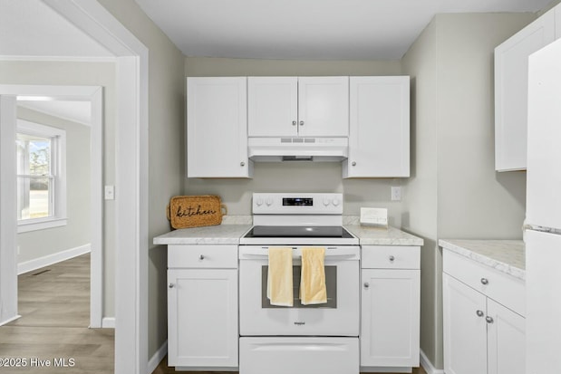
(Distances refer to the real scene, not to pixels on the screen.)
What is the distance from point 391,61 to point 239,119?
57.2 inches

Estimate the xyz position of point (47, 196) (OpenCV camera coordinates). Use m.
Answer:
(-3.72, 0.16, 4.98)

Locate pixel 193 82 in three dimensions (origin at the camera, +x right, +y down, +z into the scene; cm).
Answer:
(-66, -80, 236)

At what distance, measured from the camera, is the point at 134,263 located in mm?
1895

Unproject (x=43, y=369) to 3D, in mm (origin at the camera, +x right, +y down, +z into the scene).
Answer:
(-1628, 1248, 2140)

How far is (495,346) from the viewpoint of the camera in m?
1.45

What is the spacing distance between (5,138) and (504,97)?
398 centimetres

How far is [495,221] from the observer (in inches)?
76.5

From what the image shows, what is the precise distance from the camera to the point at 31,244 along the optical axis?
14.7 feet

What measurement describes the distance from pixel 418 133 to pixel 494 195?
0.66m

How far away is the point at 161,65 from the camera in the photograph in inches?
88.8

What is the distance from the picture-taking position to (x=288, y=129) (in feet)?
7.75

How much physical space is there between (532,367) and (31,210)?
5.89m

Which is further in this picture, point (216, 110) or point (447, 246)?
point (216, 110)

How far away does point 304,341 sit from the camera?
6.46 feet

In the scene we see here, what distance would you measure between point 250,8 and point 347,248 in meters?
1.64

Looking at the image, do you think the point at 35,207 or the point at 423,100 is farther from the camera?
the point at 35,207

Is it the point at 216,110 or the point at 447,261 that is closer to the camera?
the point at 447,261

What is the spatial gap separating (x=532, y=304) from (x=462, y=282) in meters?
0.81

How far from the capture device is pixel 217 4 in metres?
1.92

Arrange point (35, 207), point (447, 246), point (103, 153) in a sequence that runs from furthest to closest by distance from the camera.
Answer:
point (35, 207)
point (103, 153)
point (447, 246)

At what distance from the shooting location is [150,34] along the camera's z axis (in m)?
2.09

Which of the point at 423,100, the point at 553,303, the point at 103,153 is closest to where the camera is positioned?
the point at 553,303
